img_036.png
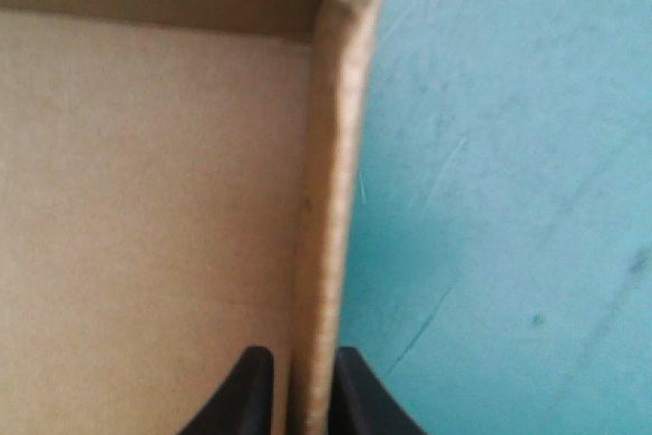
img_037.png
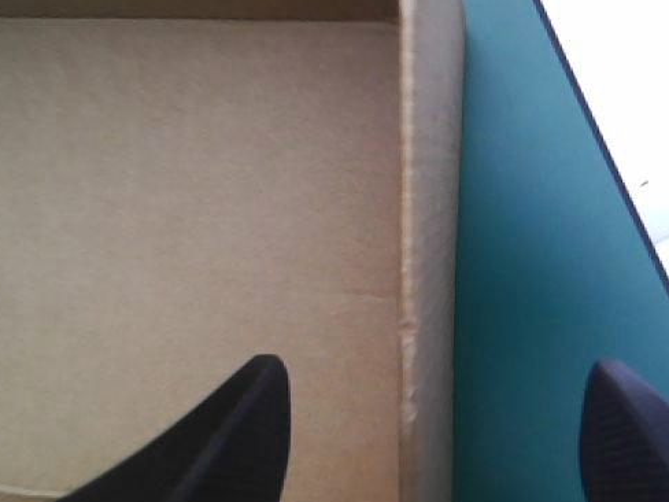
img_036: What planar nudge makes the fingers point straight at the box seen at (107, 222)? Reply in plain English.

To center the box seen at (107, 222) on the tool axis, the gripper moves 2.5 in to the left and 0.6 in up.

